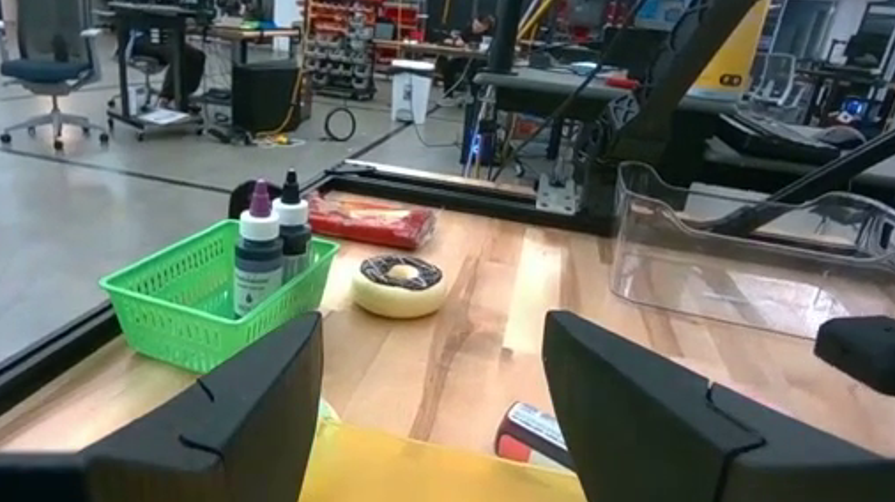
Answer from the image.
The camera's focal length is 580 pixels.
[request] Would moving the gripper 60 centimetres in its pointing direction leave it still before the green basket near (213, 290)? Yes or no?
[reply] no
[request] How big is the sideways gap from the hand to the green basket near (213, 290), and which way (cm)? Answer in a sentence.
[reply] The side-to-side move that centers the gripper on the green basket near (213, 290) is 15.8 centimetres to the left.
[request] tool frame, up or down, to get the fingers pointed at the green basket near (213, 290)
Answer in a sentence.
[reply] In gripper coordinates, the vertical direction toward the green basket near (213, 290) is down.
